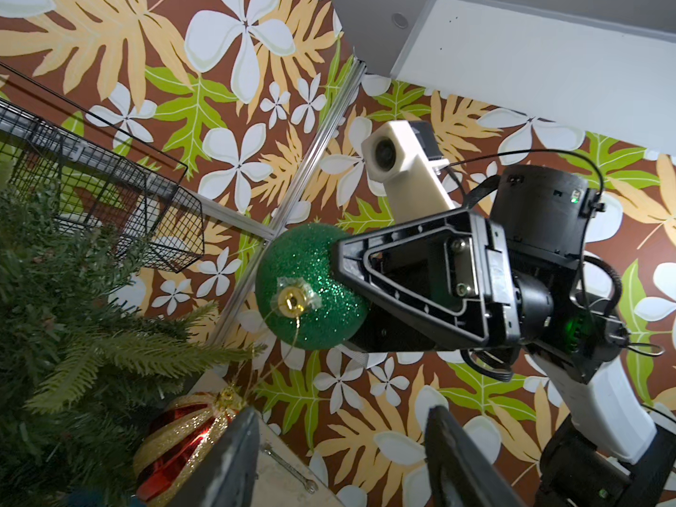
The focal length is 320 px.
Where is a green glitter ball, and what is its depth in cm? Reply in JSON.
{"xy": [299, 275], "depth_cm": 13.0}
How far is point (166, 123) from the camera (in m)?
0.587
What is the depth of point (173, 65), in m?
0.555
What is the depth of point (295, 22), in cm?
72.6
